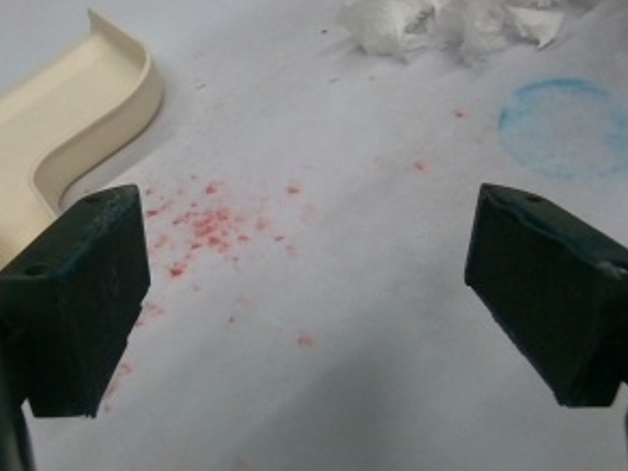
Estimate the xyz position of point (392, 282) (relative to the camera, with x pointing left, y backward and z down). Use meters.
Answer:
(-0.024, -0.145, 0.015)

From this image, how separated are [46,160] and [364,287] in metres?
0.130

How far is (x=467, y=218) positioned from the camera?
15.4cm

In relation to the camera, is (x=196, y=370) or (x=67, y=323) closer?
(x=67, y=323)

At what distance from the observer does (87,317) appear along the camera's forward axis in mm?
76

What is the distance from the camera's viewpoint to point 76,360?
2.87 inches

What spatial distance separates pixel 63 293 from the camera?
0.069 metres

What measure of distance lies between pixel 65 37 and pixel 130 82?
0.271 ft

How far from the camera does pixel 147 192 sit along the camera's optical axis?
183mm

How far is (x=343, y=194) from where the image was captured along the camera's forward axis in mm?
167

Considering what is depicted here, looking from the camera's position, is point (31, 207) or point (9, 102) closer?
point (31, 207)

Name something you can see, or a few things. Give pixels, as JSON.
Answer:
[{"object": "faint blue ring", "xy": [573, 127]}]

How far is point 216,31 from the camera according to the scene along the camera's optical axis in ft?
0.792

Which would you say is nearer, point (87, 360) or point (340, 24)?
point (87, 360)

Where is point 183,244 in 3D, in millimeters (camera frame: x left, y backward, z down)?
(47, -166, 3)

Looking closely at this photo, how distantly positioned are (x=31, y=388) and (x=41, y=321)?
0.013 meters

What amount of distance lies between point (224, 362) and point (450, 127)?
0.382ft

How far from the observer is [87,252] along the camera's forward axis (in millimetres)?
78
